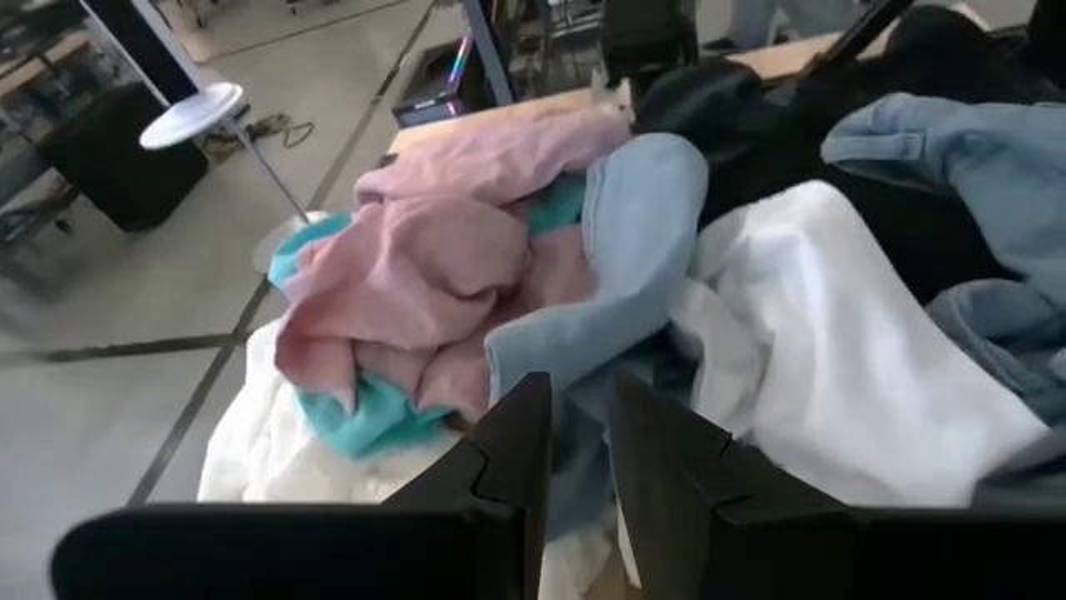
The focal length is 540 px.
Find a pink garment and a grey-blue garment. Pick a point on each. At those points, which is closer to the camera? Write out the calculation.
Pink garment: at (405, 285), depth ≈ 36.8 cm
Grey-blue garment: at (975, 150), depth ≈ 26.0 cm
Comparison: 26.0 < 36.8
Closer: grey-blue garment
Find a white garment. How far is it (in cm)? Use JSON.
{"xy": [268, 460], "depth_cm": 39.2}
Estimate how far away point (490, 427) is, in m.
0.078
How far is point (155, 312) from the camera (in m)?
2.424
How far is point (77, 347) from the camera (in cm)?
242.8
